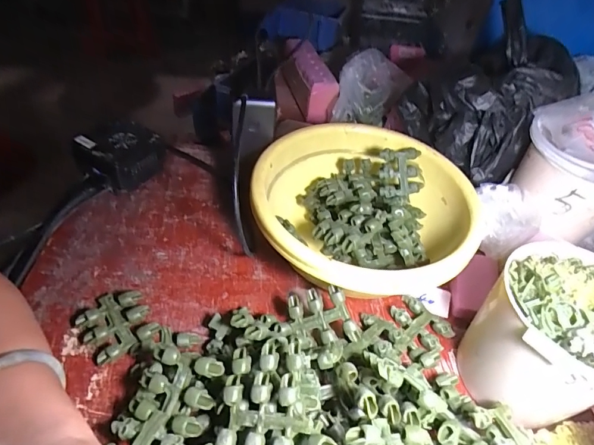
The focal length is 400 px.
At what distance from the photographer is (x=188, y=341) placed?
0.349 metres

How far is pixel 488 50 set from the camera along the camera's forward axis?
581 millimetres

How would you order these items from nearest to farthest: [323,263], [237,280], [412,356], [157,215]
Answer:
1. [323,263]
2. [412,356]
3. [237,280]
4. [157,215]

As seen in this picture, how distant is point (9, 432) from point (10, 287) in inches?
5.35

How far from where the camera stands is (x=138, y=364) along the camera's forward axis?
331mm

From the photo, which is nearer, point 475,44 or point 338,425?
point 338,425

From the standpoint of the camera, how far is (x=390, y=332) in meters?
0.358

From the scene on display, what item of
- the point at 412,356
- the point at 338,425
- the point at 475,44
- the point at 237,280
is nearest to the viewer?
the point at 338,425

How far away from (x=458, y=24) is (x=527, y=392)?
0.630m

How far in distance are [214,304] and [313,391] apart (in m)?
0.147

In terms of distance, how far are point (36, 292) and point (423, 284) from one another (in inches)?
14.11

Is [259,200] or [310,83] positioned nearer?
[259,200]

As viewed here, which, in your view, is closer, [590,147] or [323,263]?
[323,263]

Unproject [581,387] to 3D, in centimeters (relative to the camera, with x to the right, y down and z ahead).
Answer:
(19.0, 11.0, 26.6)

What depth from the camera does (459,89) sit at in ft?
1.533

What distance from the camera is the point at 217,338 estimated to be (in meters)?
0.352

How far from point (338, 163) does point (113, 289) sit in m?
0.288

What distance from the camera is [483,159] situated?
472 millimetres

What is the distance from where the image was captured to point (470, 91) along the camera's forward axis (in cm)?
46.0

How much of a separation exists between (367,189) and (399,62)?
1.573 ft

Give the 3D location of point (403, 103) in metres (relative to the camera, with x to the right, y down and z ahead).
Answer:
(0.147, -0.164, 0.548)

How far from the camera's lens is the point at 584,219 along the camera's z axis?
427mm

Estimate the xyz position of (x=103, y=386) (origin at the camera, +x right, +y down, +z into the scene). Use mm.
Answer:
(-157, 134, 326)
